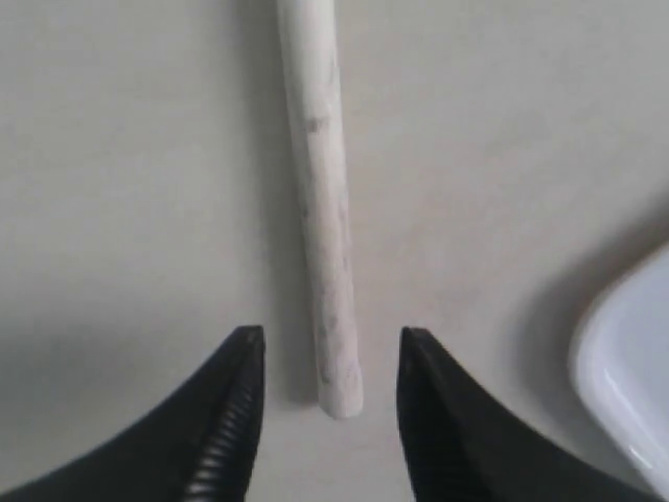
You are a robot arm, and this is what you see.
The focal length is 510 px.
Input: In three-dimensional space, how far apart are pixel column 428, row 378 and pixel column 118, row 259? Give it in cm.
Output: Approximately 11.3 centimetres.
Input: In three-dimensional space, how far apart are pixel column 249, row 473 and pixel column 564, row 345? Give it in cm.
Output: Approximately 12.6 centimetres.
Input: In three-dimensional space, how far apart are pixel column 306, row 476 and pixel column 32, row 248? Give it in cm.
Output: Approximately 12.5 centimetres.
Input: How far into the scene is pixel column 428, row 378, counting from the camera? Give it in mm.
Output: Approximately 93 millimetres.
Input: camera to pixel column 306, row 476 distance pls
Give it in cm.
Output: Approximately 19.5 centimetres.
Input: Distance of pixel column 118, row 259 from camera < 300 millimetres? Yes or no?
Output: Yes.
